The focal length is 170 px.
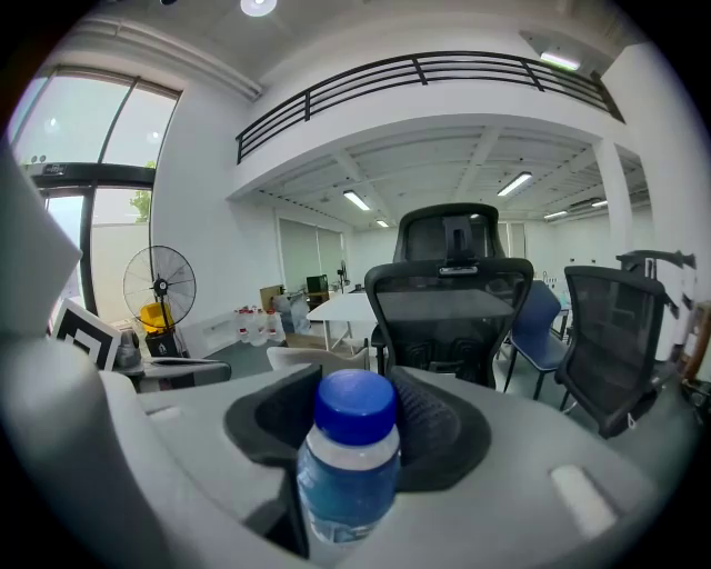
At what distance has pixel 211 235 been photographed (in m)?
2.03

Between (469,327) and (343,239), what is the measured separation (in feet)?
17.52

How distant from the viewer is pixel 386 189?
3.42m

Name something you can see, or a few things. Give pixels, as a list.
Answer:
- blue-capped bottle (353, 460)

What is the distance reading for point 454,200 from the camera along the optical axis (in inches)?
145.38

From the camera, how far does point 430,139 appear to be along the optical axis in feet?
5.76

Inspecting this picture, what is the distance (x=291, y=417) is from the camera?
0.07 m

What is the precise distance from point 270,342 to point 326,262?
133.15 inches

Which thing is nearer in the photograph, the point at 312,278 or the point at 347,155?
the point at 347,155

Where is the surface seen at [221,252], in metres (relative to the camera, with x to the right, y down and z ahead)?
(-2.162, -0.476, 2.202)

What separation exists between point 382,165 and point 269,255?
8.917 ft

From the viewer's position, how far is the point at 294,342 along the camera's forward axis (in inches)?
99.14

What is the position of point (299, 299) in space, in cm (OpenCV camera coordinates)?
(-118.8, 33.4, 326.1)

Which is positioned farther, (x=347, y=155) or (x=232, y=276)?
(x=232, y=276)

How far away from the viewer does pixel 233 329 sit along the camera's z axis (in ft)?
7.44

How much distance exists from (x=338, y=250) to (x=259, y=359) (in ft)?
14.64

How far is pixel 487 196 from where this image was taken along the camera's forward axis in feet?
11.37

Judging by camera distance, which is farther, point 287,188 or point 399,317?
point 287,188
